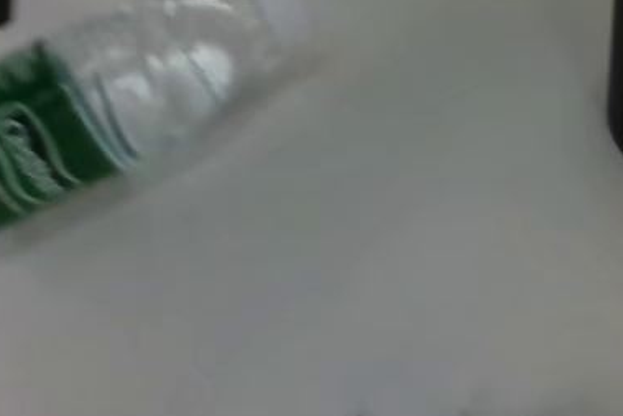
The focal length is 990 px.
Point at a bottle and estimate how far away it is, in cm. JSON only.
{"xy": [61, 115], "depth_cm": 37.5}
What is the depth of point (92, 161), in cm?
38.6
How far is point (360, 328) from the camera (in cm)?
37.3
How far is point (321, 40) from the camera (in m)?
0.436
